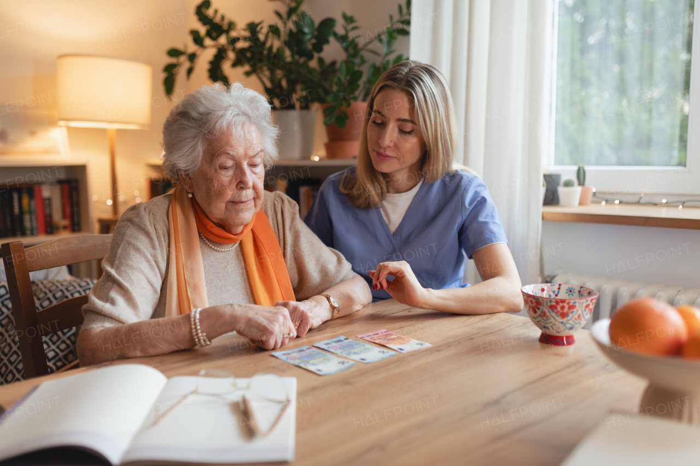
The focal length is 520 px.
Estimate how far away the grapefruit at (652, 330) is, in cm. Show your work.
Endpoints: (608, 326), (685, 326)
Actual span ≈ 10.1 cm
Span in pixels = 685 − 608 = 77 px
Depth = focal length × actual span ÷ span in pixels = 520 × 10.1 ÷ 77 = 68.2 cm
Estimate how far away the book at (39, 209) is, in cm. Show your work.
Endpoints: (37, 184), (42, 234)
Actual span ≈ 29.5 cm
Span in pixels = √((42 − 37)² + (234 − 184)²) = 50 px
Depth = focal length × actual span ÷ span in pixels = 520 × 29.5 ÷ 50 = 306.8 cm
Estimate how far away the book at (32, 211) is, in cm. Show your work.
Endpoints: (30, 186), (34, 235)
Actual span ≈ 28.4 cm
Span in pixels = √((34 − 30)² + (235 − 186)²) = 49 px
Depth = focal length × actual span ÷ span in pixels = 520 × 28.4 ÷ 49 = 301.4 cm
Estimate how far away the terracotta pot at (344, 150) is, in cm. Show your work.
Endpoints: (325, 149), (358, 148)
Actual span ≈ 16.5 cm
Span in pixels = √((358 − 325)² + (149 − 148)²) = 33 px
Depth = focal length × actual span ÷ span in pixels = 520 × 16.5 ÷ 33 = 260.0 cm
